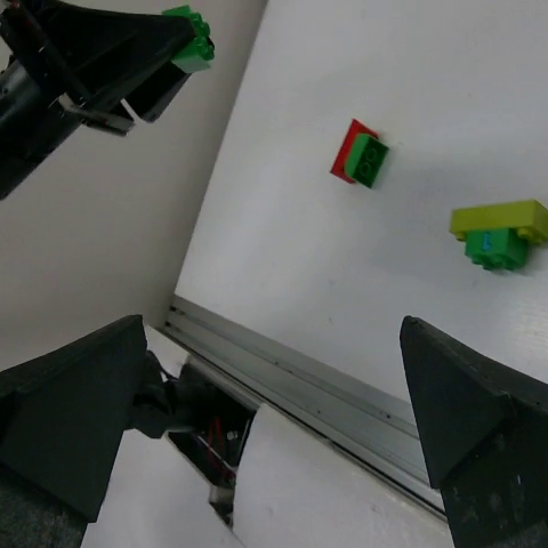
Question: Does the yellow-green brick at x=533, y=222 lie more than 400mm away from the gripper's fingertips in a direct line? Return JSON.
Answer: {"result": false}

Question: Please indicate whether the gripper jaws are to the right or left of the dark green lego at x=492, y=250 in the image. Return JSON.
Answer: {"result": "left"}

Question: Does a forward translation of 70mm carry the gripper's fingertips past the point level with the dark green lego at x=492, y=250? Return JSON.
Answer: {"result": false}

